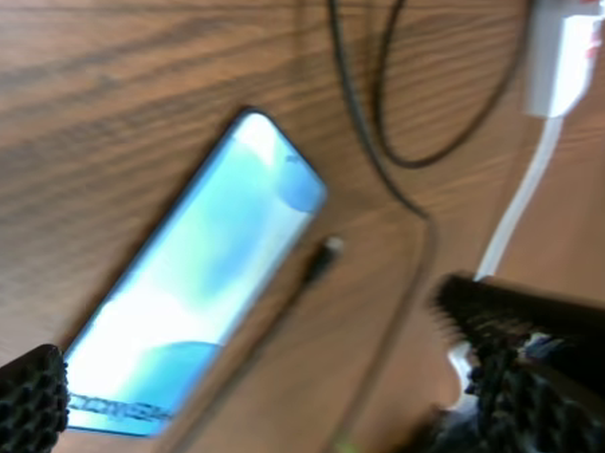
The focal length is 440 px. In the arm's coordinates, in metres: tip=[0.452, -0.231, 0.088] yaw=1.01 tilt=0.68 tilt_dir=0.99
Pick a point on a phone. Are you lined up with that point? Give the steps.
Phone: pixel (148, 345)
Spot straight below the gripper: (93, 212)
Offset right in the image: about 0.012 m
Offset up in the image: about -0.069 m
Image right, in the arm's axes = (cos(yaw), sin(yaw)) = (cos(1.01), sin(1.01)) = (0.532, 0.847)
Image up, in the arm's axes = (-sin(yaw), cos(yaw)) = (-0.847, 0.532)
Move = offset right * image right + offset up * image up = 0.012 * (0.532, 0.847) + (-0.069) * (-0.847, 0.532) = (0.065, -0.027) m
Target = tip + move = (0.452, -0.231) + (0.065, -0.027) = (0.517, -0.258) m
Length of the move = sqrt(0.065^2 + (-0.027)^2) = 0.070 m
Lined up (within 0.02 m)? 0.070 >= 0.02, so no
